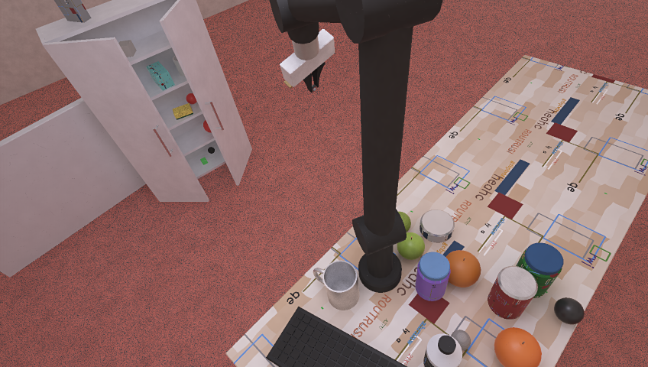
Estimate depth: the jar at [542, 264].
1) 49.0 cm
2) 114.5 cm
3) 74.9 cm
3
Tell me the distance from the camera to the bottle at [442, 352].
1) 66.1 cm
2) 139.6 cm
1
Which one is less deep in the scene, pixel [352, 105] or the mug at [340, 281]?
1) the mug at [340, 281]
2) pixel [352, 105]
1
How far does pixel [441, 287] lie from the point of view of this shot?
1) 232.1 cm
2) 136.4 cm
3) 80.1 cm
3
Guess how far the can at [436, 225] is from the lens.
1) 94.2 cm
2) 59.2 cm
3) 37.2 cm
4) 149.9 cm
1
What's the distance from my viewpoint to pixel [318, 133]?
1) 442.3 cm
2) 224.9 cm
2
Give the 3D distance separating pixel [481, 340] and the bottle at [442, 352].
1) 29.9 cm
2) 10.6 cm
3) 17.8 cm
4) 50.1 cm
3
depth of pixel [396, 336]
1) 81.3 cm
2) 37.5 cm
1
